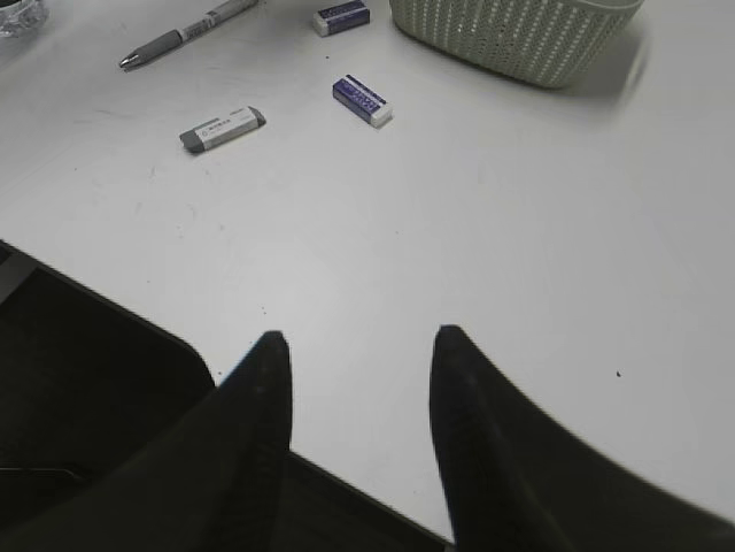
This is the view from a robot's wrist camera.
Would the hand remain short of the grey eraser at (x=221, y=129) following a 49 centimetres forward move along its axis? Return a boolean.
False
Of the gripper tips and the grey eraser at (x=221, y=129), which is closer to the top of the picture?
The grey eraser at (x=221, y=129)
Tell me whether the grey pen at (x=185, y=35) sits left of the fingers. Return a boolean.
True
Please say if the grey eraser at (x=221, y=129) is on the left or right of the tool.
left
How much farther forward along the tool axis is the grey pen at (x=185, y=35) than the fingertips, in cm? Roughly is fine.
40
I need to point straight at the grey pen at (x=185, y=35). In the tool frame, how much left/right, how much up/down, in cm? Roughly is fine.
left 14 / up 4
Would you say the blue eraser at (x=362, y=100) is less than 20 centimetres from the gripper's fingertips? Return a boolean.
False
